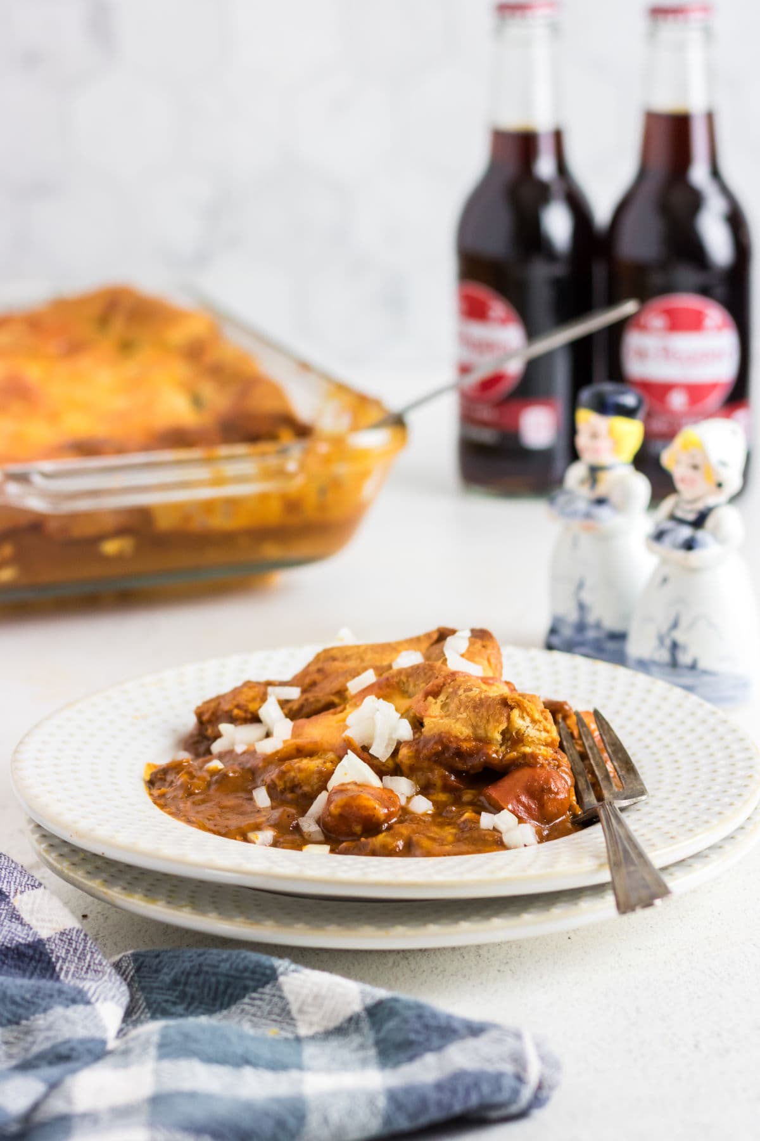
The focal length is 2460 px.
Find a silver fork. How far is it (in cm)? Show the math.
Position in the image: (607, 808)
Endpoints: (576, 710), (644, 906)
Size in the image = sqrt((644 - 576)^2 + (906 - 710)^2) = 207 px
True size: about 7.0 cm
Depth = focal length * true size / size in the image = 2460 * 7.0 / 207 = 83.2 cm
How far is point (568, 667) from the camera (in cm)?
101.2
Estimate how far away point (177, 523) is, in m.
1.176
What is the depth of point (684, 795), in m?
0.875
